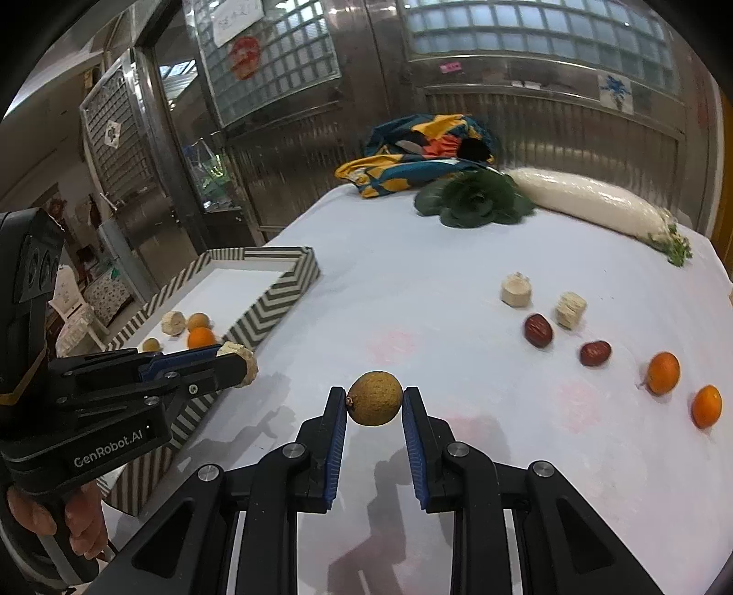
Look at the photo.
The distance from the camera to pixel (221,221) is 1535 millimeters.
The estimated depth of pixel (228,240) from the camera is 1645 millimeters.
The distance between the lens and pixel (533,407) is 160 millimeters.
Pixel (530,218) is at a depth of 344 millimeters.
